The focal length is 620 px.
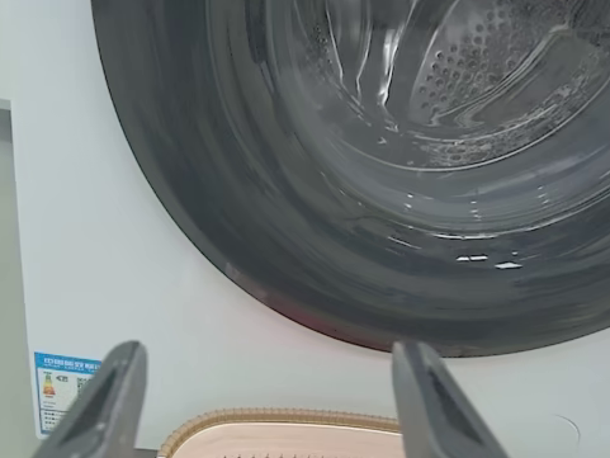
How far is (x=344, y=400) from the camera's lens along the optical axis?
55.2 centimetres

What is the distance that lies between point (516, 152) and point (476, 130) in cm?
3.8

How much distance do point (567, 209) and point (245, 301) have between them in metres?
0.26

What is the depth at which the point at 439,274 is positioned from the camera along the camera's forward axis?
1.556ft

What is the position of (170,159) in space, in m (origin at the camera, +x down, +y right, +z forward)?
(-0.046, -0.090, 0.423)

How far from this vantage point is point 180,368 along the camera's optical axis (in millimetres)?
529

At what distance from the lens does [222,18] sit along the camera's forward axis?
390 mm

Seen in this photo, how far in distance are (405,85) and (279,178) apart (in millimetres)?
115

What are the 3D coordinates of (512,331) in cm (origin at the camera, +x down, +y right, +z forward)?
(8.2, 16.6, 49.5)

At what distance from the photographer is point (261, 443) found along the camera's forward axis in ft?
1.65

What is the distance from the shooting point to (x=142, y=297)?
0.49m

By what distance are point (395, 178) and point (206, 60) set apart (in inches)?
6.41

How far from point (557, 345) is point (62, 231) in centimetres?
42.7

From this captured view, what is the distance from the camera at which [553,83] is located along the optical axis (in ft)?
1.59

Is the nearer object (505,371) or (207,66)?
(207,66)

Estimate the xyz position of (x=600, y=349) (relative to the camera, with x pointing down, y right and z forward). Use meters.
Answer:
(0.107, 0.263, 0.551)

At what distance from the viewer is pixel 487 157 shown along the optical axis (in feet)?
1.63

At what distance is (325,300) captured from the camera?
0.47 meters

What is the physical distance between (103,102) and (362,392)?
323mm

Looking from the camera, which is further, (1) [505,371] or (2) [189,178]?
(1) [505,371]
